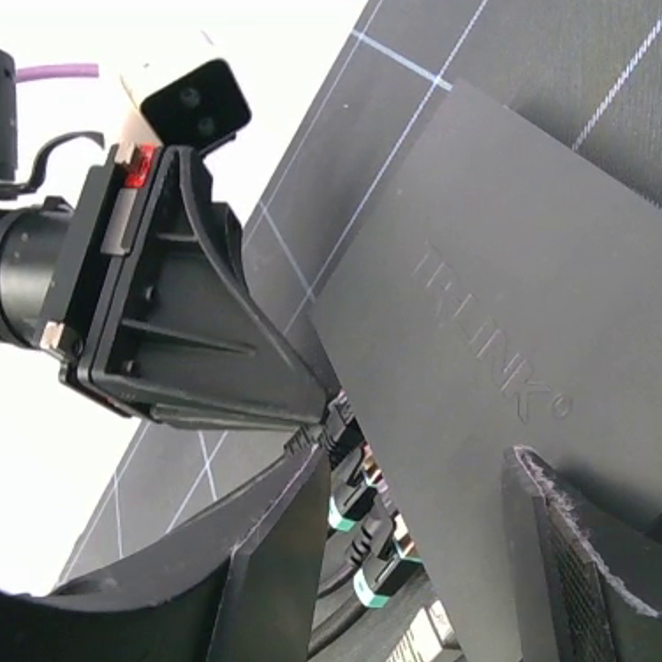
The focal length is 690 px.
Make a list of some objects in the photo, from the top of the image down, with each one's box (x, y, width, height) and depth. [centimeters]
black cable: [320, 424, 44, 44]; 23.3 cm
black cable: [317, 560, 44, 39]; 23.0 cm
black cable: [308, 597, 60, 63]; 22.2 cm

